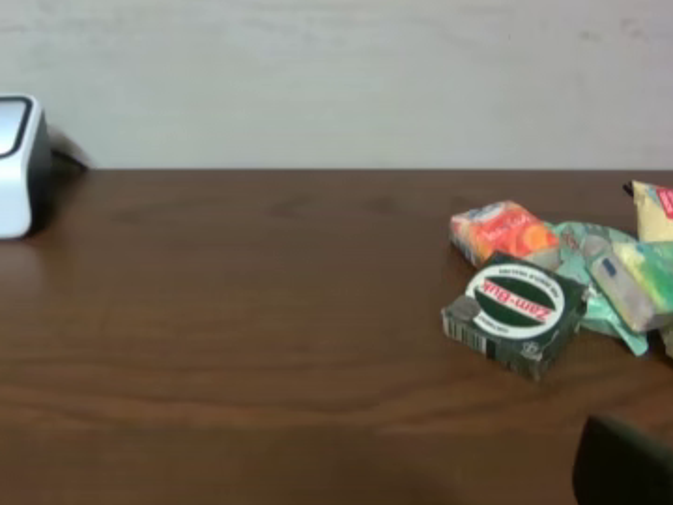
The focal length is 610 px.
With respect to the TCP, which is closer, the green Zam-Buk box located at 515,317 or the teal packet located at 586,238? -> the green Zam-Buk box
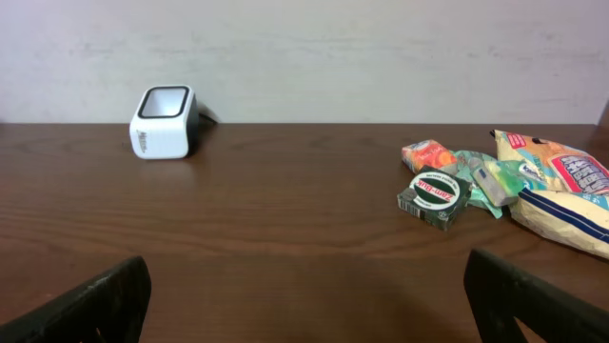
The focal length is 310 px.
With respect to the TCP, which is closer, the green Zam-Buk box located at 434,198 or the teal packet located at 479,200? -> the green Zam-Buk box
